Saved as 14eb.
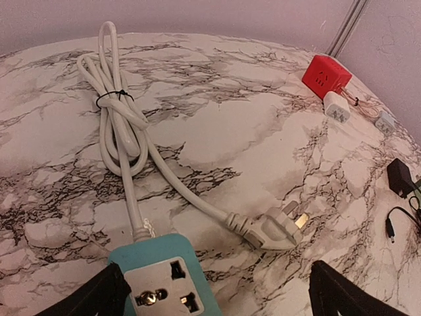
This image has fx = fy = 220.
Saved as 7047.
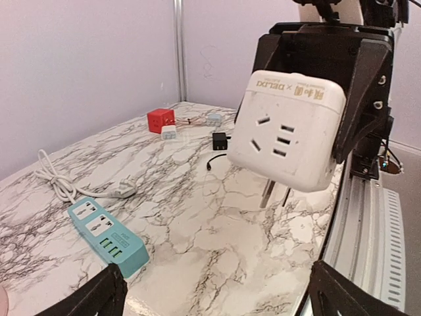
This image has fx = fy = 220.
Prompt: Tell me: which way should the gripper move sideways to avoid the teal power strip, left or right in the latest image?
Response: right

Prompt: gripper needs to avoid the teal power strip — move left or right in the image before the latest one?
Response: right

